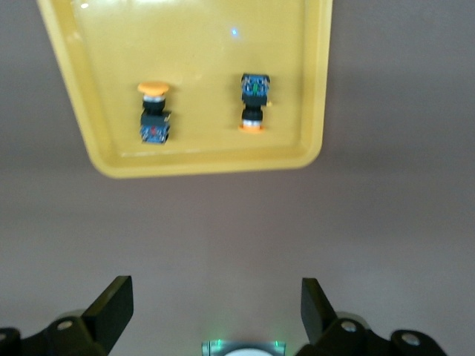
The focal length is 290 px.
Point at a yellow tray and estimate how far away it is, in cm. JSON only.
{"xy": [201, 59], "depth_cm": 37.9}
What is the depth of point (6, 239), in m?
0.518
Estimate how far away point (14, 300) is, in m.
0.594
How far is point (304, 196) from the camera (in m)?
0.478
